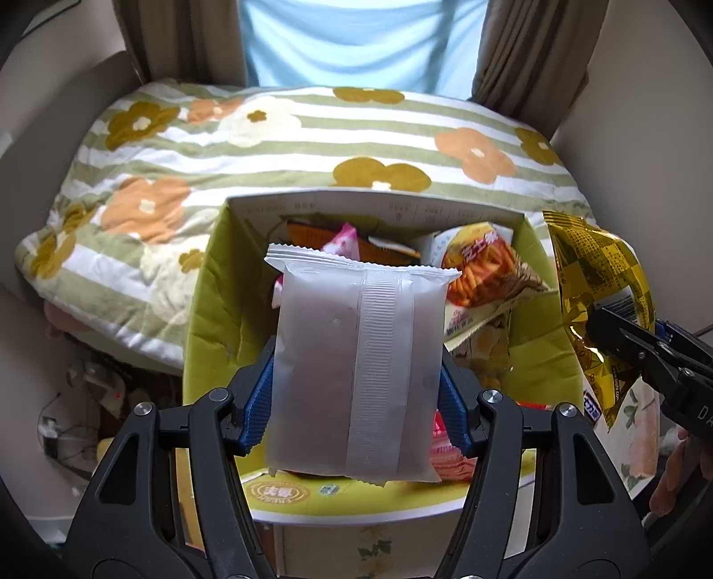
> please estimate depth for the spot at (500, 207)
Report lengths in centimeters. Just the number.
25.1
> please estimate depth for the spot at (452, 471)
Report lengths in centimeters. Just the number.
15.3
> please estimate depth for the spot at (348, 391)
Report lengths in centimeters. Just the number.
9.5
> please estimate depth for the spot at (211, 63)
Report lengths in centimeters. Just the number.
80.9
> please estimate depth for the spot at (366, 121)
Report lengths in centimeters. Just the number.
81.2
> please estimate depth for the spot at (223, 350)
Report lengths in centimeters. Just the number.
20.5
